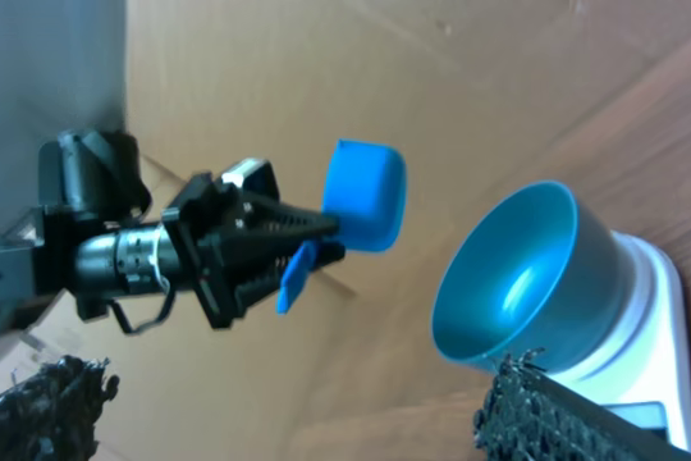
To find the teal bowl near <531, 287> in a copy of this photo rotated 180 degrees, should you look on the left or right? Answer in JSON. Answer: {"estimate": "left"}
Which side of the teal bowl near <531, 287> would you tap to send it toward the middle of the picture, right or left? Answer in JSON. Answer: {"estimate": "right"}
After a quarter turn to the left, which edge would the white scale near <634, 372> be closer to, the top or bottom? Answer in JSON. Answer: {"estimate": "top"}
